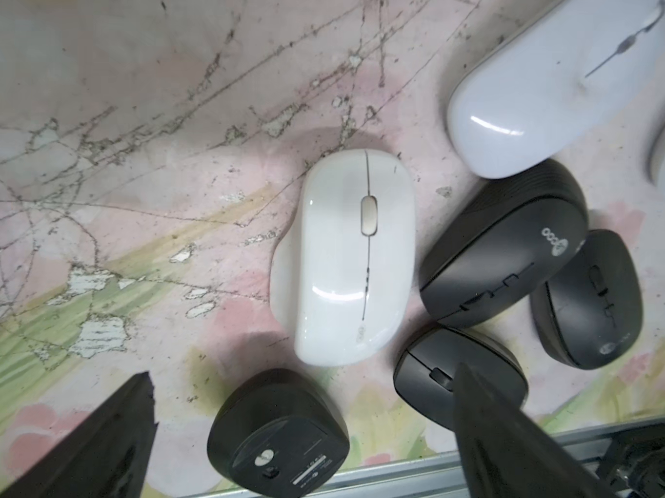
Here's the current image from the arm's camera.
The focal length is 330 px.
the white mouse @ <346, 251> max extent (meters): 0.099
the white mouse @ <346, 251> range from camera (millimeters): 139
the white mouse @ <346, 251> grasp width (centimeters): 6.6
